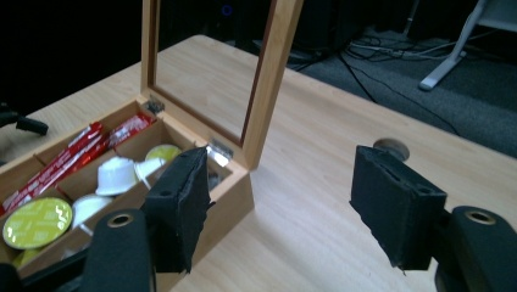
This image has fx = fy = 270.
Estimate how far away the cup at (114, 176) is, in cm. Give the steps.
Actual span ≈ 4.0 cm
Opposite edges: (98, 176), (135, 176)
Apparent span = 135 - 98 = 37 px
Distance from the camera = focal length · actual span / apparent span = 270 · 4.0 / 37 = 29.2 cm
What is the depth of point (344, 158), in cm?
37.6
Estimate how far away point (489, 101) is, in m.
1.38
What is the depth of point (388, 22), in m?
1.94
